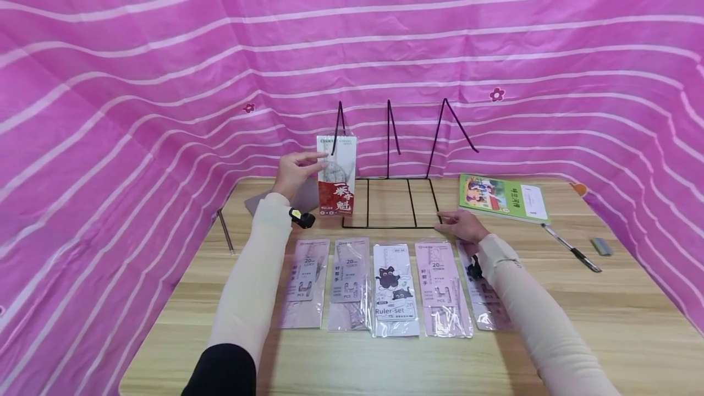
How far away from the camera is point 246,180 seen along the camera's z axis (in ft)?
2.71

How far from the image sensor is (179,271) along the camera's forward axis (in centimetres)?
57.0

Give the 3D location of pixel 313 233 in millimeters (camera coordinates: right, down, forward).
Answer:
(-108, 98, 644)

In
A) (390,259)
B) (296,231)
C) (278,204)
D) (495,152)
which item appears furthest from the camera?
(495,152)

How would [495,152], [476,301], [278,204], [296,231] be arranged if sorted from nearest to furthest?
[278,204]
[476,301]
[296,231]
[495,152]

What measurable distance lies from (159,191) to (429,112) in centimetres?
62.1

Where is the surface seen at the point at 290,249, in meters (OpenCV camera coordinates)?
(-0.158, 0.137, 0.615)

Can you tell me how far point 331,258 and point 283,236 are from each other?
0.19 meters

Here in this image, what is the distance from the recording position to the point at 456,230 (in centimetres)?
57.0

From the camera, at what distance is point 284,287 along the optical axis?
538mm

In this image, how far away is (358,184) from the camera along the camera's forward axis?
78.5 centimetres

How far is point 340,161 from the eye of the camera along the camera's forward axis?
0.55 meters

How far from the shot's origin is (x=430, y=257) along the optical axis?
0.58 m

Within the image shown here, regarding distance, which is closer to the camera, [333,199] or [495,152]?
[333,199]

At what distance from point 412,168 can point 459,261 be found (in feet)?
1.06

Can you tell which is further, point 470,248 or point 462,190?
point 462,190

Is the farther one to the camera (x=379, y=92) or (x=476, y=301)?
(x=379, y=92)

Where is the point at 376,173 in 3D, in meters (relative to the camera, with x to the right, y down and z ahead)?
(0.062, -0.083, 0.782)

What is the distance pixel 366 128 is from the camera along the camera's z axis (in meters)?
0.67

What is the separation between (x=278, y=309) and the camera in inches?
19.96

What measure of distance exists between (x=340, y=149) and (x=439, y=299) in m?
0.39

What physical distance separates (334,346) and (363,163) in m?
0.51

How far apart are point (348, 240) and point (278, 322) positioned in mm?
237
